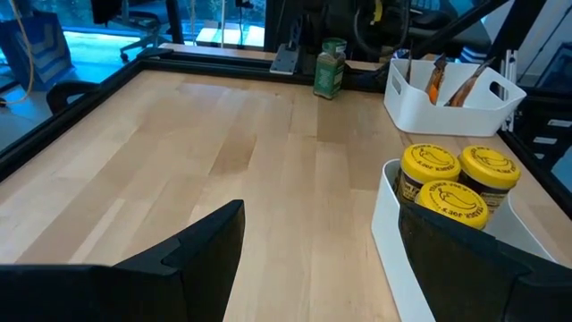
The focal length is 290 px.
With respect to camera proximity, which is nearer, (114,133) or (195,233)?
(195,233)

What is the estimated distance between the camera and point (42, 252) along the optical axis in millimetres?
283

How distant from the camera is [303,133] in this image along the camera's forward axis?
47.8 centimetres

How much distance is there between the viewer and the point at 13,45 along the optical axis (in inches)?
80.88

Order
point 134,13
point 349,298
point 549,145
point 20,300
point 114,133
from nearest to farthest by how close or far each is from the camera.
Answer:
point 20,300 → point 349,298 → point 114,133 → point 549,145 → point 134,13

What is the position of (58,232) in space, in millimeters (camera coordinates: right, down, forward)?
(-243, 72, 302)

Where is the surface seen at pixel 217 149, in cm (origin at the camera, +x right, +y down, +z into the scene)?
(-10.5, -2.1, 42.9)

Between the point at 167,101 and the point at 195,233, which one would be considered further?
the point at 167,101

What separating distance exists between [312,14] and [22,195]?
50.9 centimetres

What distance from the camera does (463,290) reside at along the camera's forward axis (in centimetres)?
7.1

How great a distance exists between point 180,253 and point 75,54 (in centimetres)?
349.9

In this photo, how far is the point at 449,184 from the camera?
9.00 inches

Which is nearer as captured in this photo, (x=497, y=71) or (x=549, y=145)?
(x=497, y=71)

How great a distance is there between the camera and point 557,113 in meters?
0.595

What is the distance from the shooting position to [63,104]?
482 millimetres

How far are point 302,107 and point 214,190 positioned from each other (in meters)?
0.254

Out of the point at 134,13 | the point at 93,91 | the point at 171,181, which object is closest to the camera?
the point at 171,181

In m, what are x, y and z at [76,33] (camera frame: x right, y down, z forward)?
(-2.283, -1.402, 3.077)

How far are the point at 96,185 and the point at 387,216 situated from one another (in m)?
0.344

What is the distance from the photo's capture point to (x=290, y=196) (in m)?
0.365

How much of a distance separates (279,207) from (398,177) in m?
0.143

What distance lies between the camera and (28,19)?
82.25 inches

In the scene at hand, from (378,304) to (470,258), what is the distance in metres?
0.229
